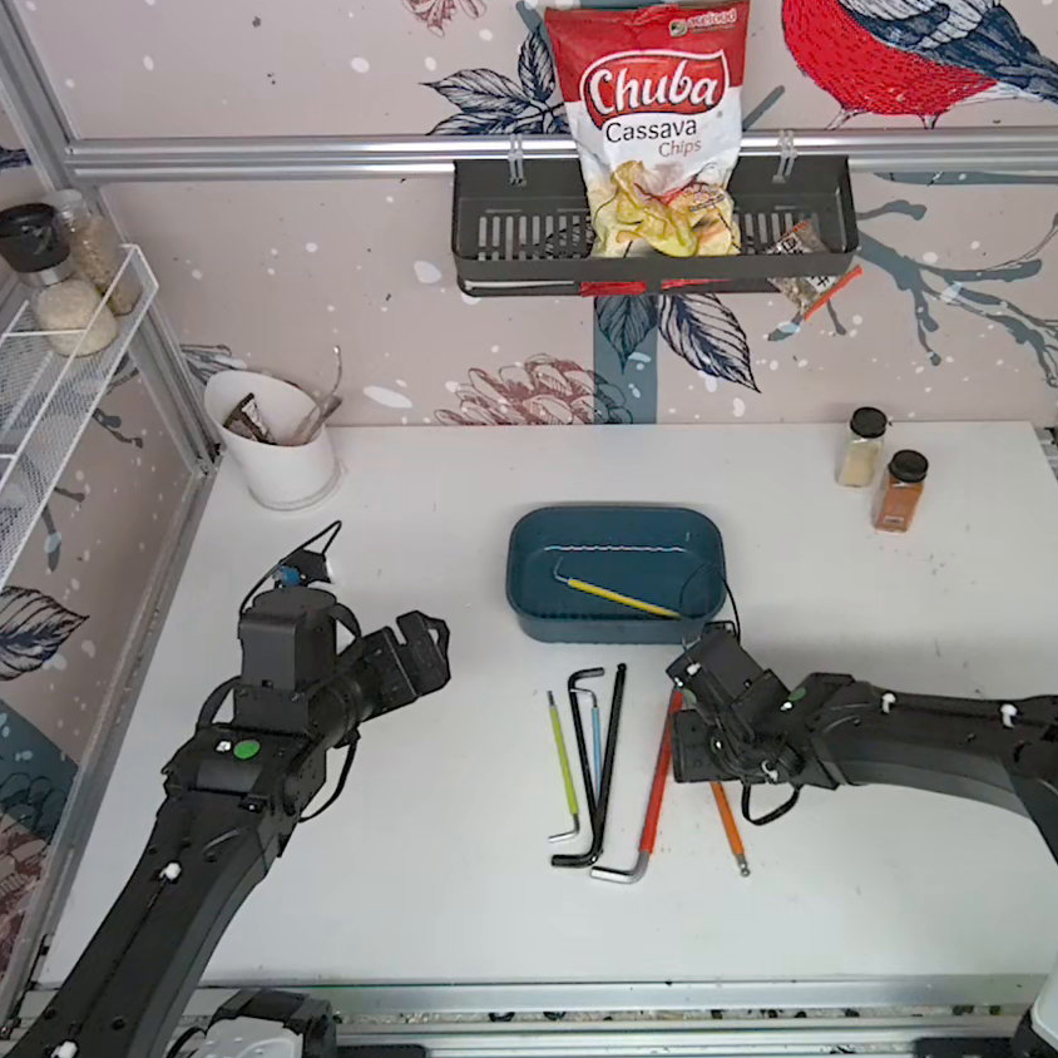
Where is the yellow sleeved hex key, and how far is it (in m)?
(554, 562), 1.092 m
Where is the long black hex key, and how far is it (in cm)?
(621, 672), 100.2 cm
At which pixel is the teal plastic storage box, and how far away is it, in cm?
(593, 574), 111.2 cm
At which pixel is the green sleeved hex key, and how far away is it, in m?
(562, 754), 0.946 m
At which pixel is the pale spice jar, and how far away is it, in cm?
(860, 465), 115.9 cm
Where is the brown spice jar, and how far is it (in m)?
(896, 510), 1.101 m
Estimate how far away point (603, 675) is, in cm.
100.8
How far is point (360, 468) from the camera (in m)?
1.215
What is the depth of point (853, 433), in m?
1.121
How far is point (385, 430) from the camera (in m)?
1.256
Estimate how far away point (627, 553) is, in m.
1.115
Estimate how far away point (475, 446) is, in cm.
123.6
